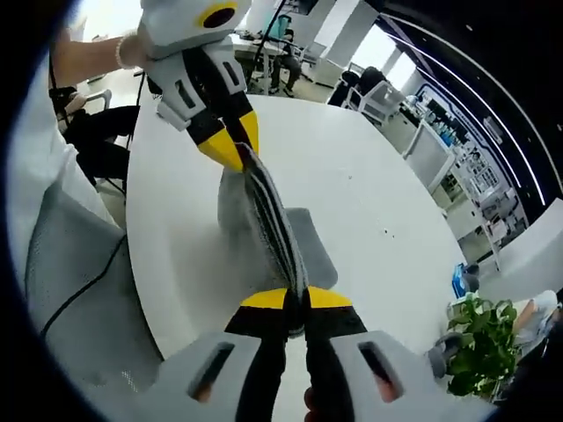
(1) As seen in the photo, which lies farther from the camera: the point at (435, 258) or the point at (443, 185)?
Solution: point at (443, 185)
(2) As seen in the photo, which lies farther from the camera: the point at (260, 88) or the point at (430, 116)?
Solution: point at (430, 116)
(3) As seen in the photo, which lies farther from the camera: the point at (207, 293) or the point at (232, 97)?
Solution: point at (207, 293)
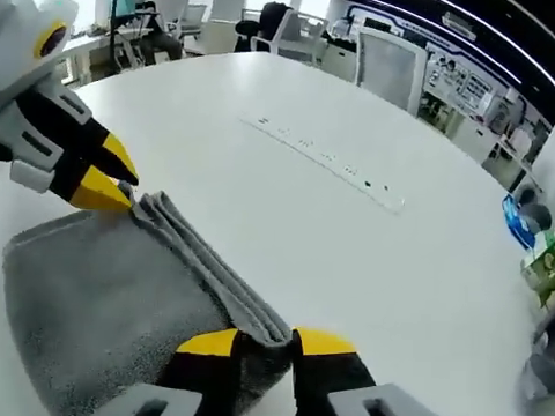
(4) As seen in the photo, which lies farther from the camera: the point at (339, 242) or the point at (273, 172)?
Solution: point at (273, 172)
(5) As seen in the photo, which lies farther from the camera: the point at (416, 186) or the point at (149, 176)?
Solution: point at (416, 186)
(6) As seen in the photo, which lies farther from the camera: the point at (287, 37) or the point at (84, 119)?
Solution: point at (287, 37)
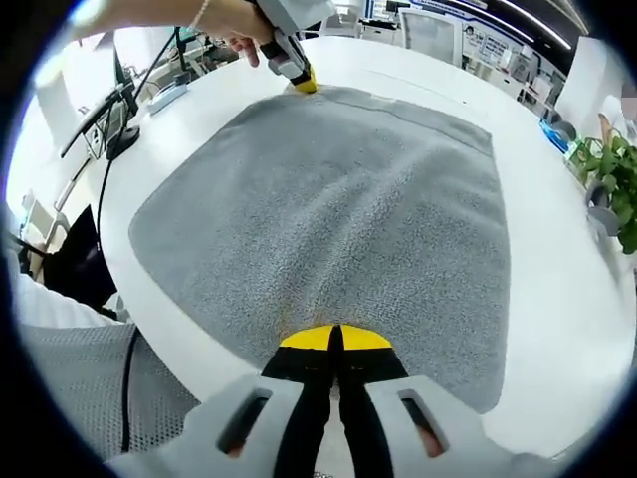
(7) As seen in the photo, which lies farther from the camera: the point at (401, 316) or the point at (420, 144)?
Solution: point at (420, 144)
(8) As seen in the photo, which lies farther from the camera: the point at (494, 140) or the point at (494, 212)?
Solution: point at (494, 140)
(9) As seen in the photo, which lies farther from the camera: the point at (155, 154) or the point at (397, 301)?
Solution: point at (155, 154)
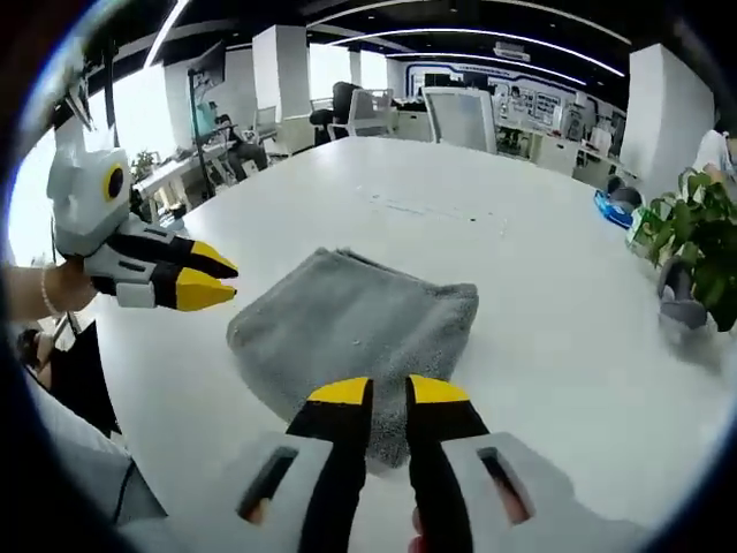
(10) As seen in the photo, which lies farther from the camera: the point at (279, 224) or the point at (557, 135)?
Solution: point at (557, 135)
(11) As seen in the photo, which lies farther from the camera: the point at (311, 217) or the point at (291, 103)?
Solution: point at (291, 103)
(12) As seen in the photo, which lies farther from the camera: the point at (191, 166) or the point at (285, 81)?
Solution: point at (285, 81)
